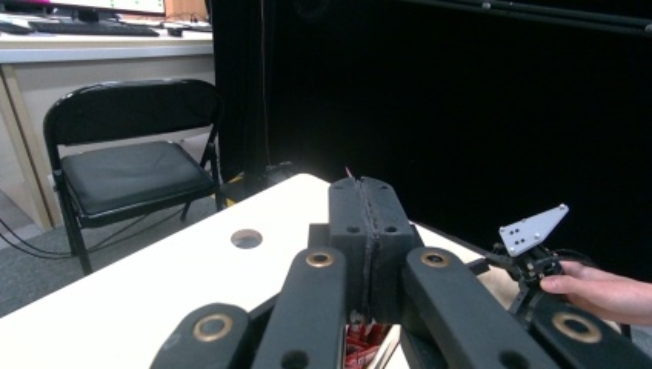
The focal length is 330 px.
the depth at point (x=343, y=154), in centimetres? 144.6 centimetres.
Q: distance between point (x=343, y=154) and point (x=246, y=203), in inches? 34.4 inches.
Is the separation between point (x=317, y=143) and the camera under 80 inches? Yes.
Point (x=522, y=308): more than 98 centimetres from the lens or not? No.
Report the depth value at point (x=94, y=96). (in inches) 29.4 inches.
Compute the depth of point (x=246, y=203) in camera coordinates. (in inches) 24.3 inches.
